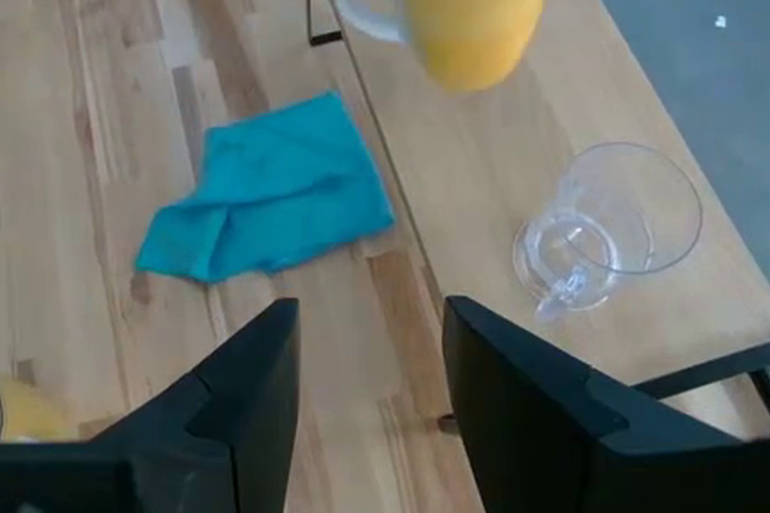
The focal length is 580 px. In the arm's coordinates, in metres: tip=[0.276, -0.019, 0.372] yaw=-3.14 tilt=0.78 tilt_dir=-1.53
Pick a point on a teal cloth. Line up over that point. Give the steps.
Teal cloth: at (289, 199)
Spot straight below the gripper: (353, 445)
Error right in the image ≈ -0.055 m
Error up in the image ≈ 0.206 m
Image right, in the arm's axes = (cos(yaw), sin(yaw)) = (cos(-3.14), sin(-3.14)) = (-1.000, -0.002)
Image up, in the arm's axes = (-sin(yaw), cos(yaw)) = (0.002, -1.000)
Move = error right * image right + error up * image up = -0.055 * (-1.000, -0.002) + 0.206 * (0.002, -1.000) = (0.055, -0.206) m
Target = tip + move = (0.276, -0.019) + (0.055, -0.206) = (0.331, -0.225) m
Distance to move = sqrt(0.055^2 + (-0.206)^2) = 0.213 m
Already lined up (within 0.02 m)? 0.213 >= 0.02, so no
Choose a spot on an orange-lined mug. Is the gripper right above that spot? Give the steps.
Orange-lined mug: at (478, 26)
Spot straight below the gripper: (353, 445)
Error right in the image ≈ 0.068 m
Error up in the image ≈ 0.200 m
Image right, in the arm's axes = (cos(yaw), sin(yaw)) = (cos(-3.14), sin(-3.14)) = (-1.000, -0.002)
Image up, in the arm's axes = (-sin(yaw), cos(yaw)) = (0.002, -1.000)
Move = error right * image right + error up * image up = 0.068 * (-1.000, -0.002) + 0.200 * (0.002, -1.000) = (-0.068, -0.200) m
Target = tip + move = (0.276, -0.019) + (-0.068, -0.200) = (0.208, -0.219) m
Distance to move = sqrt((-0.068)^2 + (-0.200)^2) = 0.211 m
Lined up (within 0.02 m)? 0.211 >= 0.02, so no
